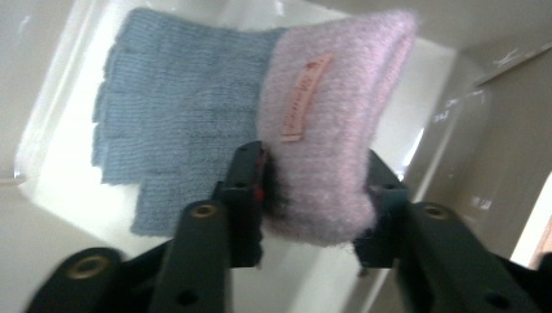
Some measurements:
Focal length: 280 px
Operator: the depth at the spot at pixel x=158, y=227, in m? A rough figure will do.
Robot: The estimated depth of the spot at pixel x=158, y=227 from the camera is 0.13 meters.
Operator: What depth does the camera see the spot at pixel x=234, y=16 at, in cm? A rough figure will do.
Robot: Seen from the camera, the spot at pixel x=234, y=16 lies at a depth of 16 centimeters.
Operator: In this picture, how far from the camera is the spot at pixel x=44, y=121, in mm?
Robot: The distance between the lens and the spot at pixel x=44, y=121 is 178 millimeters.
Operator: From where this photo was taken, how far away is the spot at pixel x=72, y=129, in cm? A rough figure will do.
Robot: Seen from the camera, the spot at pixel x=72, y=129 lies at a depth of 17 centimeters.
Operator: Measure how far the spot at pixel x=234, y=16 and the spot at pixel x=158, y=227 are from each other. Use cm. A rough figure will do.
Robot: The 3D distance between the spot at pixel x=234, y=16 and the spot at pixel x=158, y=227 comes to 12 centimeters.
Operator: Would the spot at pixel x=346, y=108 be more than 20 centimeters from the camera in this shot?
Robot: no
